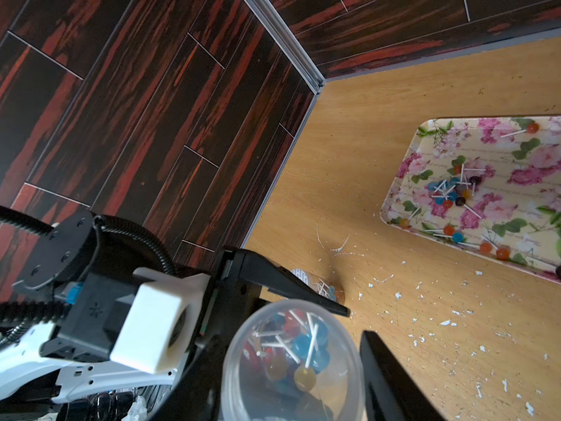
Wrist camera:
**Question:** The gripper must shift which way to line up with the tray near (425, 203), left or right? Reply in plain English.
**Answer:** Relative to the end effector, the tray near (425, 203) falls on the right.

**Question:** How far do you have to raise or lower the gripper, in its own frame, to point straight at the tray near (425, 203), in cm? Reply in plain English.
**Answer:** The TCP, moving up or down in the gripper's own frame to center on the tray near (425, 203), needs to go 8.8 cm down.

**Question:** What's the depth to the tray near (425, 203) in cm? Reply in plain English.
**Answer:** From the viewpoint of this photo, the tray near (425, 203) is 42.2 cm away.

